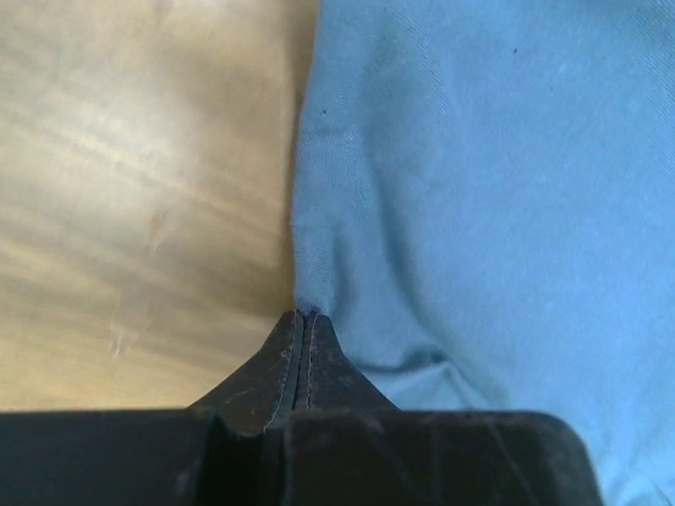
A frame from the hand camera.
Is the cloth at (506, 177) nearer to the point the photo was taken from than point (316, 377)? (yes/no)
no

